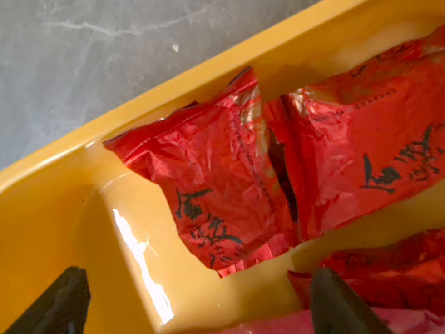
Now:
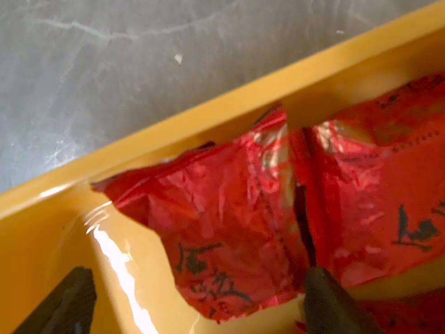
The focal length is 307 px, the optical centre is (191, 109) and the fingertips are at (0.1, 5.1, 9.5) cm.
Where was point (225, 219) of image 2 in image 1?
[213, 167]
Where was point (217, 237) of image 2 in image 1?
[207, 183]
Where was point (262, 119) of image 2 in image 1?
[236, 79]
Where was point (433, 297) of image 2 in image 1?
[408, 242]
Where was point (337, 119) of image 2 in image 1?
[308, 86]
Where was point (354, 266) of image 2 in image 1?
[331, 210]
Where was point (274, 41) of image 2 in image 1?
[258, 27]
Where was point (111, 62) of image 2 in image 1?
[118, 55]
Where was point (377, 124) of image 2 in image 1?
[346, 89]
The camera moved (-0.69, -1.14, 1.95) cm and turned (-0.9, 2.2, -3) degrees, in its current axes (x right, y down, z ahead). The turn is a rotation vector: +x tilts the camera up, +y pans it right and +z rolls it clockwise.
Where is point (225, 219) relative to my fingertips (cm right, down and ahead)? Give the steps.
Match in image 1: (213, 167)
Lens distortion: small
Without the rotation = (213, 167) rotated by (0.9, -2.2, 3) degrees = (198, 163)
Disparity in y = 163 - 219 = -56 px
Pixels from centre = 163 - 109 = 54 px
Depth = (focal length * move down - pixels from centre * move ahead) / disparity = (307 * (-1.14) - 54 * 1.95) / (-56) = (-349.98 - 105.3) / (-56) = -455.28 / (-56) = 8.1 cm
Right of the camera ≈ 0.9 cm
Down from the camera ≈ 2.7 cm
From the fingertips = (right, down, depth) - fingertips = (0.9, 2.7, 8.1) - (0.1, 5.1, 9.5) = (0.8, -2.4, -1.4) cm
Between the fingers? no
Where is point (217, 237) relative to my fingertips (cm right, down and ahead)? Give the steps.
Match in image 1: (207, 183)
Lens distortion: small
Without the rotation = (207, 183) rotated by (0.9, -2.2, 3) degrees = (191, 178)
Disparity in y = 178 - 237 = -59 px
Pixels from centre = 178 - 109 = 69 px
Depth = (focal length * move down - pixels from centre * move ahead) / disparity = (307 * (-1.14) - 69 * 1.95) / (-59) = (-349.98 - 134.55) / (-59) = -484.53 / (-59) = 8.2 cm
Right of the camera ≈ 0.7 cm
Down from the camera ≈ 3.2 cm
From the fingertips = (right, down, depth) - fingertips = (0.7, 3.2, 8.2) - (0.1, 5.1, 9.5) = (0.6, -1.9, -1.3) cm
Between the fingers? no
